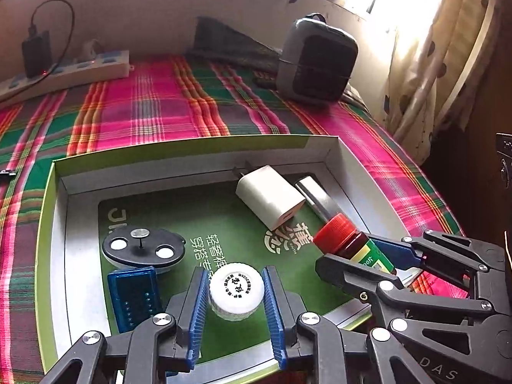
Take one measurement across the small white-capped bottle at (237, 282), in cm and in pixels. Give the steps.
Real size ~ 2.9 cm
Endpoints: (237, 262), (237, 321)
Size in the image = 321 - 262 = 59 px
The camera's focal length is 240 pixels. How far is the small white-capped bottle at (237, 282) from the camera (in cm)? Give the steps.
Distance = focal length * real size / size in the image = 240 * 2.9 / 59 = 11.8 cm
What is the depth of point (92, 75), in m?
0.253
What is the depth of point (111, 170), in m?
0.147
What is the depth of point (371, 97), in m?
0.495
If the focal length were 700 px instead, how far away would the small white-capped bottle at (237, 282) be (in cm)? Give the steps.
Distance = focal length * real size / size in the image = 700 * 2.9 / 59 = 34.4 cm
